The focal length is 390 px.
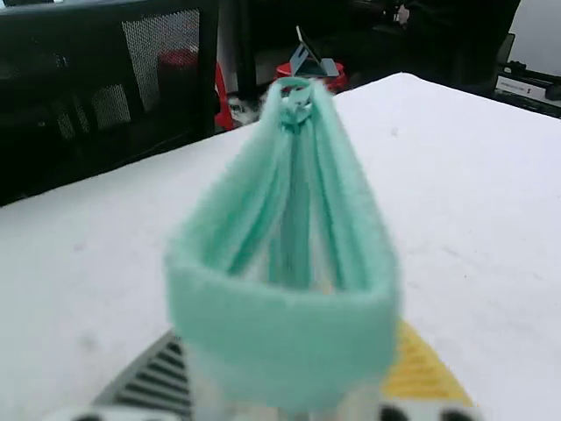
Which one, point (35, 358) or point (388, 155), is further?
point (388, 155)

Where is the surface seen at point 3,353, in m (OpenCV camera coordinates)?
(-0.203, 0.103, 0.289)

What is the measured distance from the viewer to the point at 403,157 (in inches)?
19.16

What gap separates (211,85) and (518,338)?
58.3cm

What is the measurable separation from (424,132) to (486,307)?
0.297 m

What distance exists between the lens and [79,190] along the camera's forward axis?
17.88 inches

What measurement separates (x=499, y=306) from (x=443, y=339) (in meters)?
0.059

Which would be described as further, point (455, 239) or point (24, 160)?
point (24, 160)

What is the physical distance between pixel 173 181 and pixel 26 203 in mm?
159

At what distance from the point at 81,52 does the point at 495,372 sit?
551 mm

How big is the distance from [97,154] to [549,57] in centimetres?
212.9

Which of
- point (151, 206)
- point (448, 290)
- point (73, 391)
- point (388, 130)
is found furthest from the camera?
point (388, 130)

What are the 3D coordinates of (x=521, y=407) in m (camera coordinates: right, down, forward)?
(0.149, 0.120, 0.244)

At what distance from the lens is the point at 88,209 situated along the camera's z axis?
0.426m

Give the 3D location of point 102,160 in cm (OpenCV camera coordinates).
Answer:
(-28.3, -8.2, 63.1)

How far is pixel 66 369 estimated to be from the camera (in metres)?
0.277

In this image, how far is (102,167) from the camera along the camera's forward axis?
64.0 cm

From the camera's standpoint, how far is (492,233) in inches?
14.60

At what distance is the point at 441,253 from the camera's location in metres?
0.353

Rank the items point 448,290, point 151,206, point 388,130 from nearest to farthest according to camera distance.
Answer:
point 448,290 < point 151,206 < point 388,130

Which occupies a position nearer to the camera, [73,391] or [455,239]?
[73,391]

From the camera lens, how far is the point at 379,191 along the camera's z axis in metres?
0.432

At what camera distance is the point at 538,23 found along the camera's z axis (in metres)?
1.879
